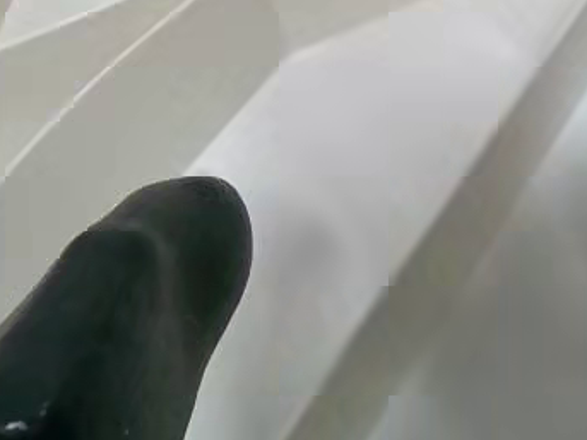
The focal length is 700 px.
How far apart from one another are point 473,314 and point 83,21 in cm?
10.2

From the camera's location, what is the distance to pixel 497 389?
125mm

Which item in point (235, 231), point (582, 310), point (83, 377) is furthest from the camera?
point (582, 310)

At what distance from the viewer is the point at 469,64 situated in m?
0.16

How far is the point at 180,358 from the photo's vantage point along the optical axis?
0.08 meters

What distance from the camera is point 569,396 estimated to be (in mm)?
120

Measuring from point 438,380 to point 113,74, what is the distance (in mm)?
92

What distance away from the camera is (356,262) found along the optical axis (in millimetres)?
142

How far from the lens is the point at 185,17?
15.3cm

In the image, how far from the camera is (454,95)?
0.16m

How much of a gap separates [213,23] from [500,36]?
0.07 m

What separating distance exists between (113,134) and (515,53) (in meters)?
0.09

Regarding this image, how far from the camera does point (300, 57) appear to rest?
17.7 cm

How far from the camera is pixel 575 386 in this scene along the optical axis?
121 mm

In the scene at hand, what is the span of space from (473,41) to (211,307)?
4.08 inches

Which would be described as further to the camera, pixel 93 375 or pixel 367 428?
pixel 367 428

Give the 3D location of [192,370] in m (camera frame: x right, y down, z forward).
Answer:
(-0.011, 0.017, 0.086)

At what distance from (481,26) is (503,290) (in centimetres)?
6.8

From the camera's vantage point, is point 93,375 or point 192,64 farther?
point 192,64

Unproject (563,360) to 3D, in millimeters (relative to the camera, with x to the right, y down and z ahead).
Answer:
(48, 25, 123)

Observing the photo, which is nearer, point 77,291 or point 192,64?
point 77,291

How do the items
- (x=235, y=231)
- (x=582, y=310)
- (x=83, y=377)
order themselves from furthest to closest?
(x=582, y=310)
(x=235, y=231)
(x=83, y=377)

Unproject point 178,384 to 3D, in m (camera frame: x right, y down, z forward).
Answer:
(-0.012, 0.017, 0.081)
